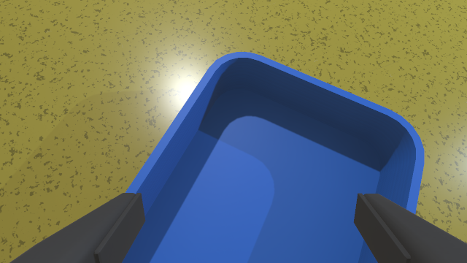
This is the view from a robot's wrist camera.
> lateral/vertical alignment correction for pixel 241,41
A: 0.005 m to the left, 0.063 m up B: 0.005 m to the left, 0.063 m down
A
> Distance from the end of the fingers to the tray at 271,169, please.
A: 0.042 m B: 0.073 m C: 0.127 m
B
> My camera shows pixel 37,87; should I move up or down in this frame to point straight at it?
A: up B: down
A
> my fingertips and pixel 268,184: how far apart?
A: 0.069 m B: 0.276 m C: 0.138 m
A
